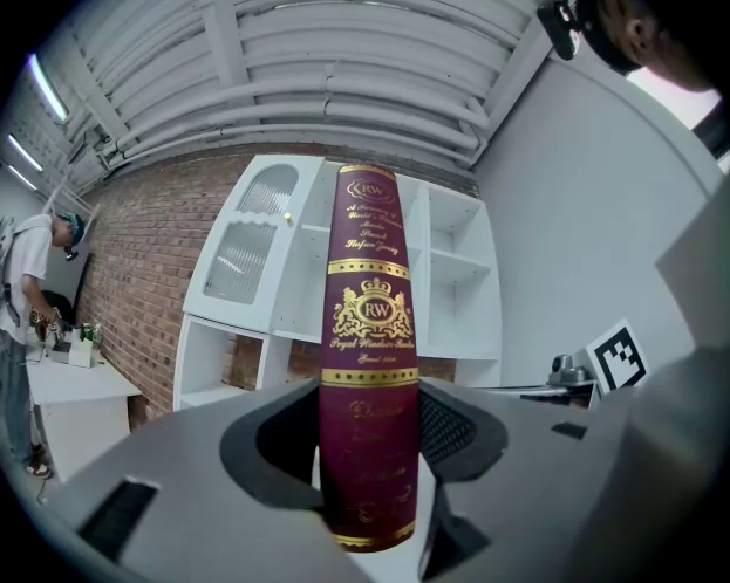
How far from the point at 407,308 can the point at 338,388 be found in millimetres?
58

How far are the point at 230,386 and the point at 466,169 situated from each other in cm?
203.5

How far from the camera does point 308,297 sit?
2.246 ft

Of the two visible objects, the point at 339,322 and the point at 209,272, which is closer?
the point at 339,322

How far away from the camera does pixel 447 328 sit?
731 mm

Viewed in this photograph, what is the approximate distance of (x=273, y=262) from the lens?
17.46 inches

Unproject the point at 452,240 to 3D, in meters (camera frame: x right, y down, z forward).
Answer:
(0.453, -0.265, 0.842)

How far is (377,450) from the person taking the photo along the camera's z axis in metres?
0.07

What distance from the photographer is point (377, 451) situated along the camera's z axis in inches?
2.93

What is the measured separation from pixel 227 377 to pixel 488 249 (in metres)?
1.20

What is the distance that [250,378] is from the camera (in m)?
0.62

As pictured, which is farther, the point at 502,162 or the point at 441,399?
the point at 502,162

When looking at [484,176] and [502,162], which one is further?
[484,176]

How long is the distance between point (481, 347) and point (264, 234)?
808 millimetres

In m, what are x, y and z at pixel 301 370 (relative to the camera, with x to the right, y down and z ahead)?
(-0.258, 0.323, 0.664)

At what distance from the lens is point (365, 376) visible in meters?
0.08

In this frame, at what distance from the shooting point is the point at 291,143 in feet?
3.38

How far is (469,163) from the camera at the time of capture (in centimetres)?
98.9

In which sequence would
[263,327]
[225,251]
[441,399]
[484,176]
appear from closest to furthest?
[441,399] < [263,327] < [225,251] < [484,176]

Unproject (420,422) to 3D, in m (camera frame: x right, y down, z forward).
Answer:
(0.033, 0.080, 0.090)

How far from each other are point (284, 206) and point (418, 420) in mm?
611

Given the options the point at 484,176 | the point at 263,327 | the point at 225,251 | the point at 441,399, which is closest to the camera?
the point at 441,399

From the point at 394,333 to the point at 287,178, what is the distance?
682mm
